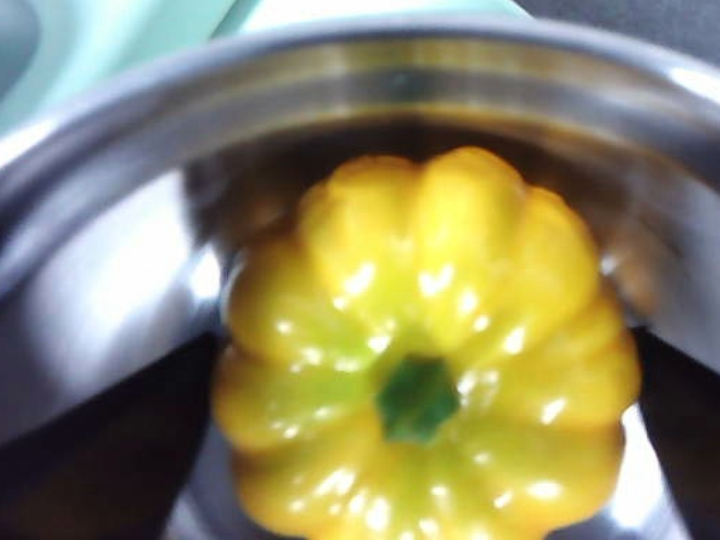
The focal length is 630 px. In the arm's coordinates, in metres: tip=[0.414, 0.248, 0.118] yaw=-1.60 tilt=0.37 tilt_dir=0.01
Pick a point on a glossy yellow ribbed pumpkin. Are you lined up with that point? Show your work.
Glossy yellow ribbed pumpkin: pixel (426, 415)
Where the gripper would land: (429, 352)
Gap right in the image: about -0.001 m
Gap up in the image: about 0.000 m
Image right, in the arm's axes = (cos(yaw), sin(yaw)) = (cos(-1.60), sin(-1.60)) = (-0.029, -1.000)
Image up, in the arm's axes = (-sin(yaw), cos(yaw)) = (1.000, -0.029)
Move = gap right * image right + gap up * image up = -0.001 * (-0.029, -1.000) + 0.000 * (1.000, -0.029) = (0.000, 0.001) m
Goal = tip + move = (0.414, 0.248) + (0.000, 0.001) = (0.414, 0.249) m
Length of the move = sqrt(0.000^2 + 0.001^2) = 0.001 m
Lined up (within 0.02 m)? 0.001 < 0.02, so yes
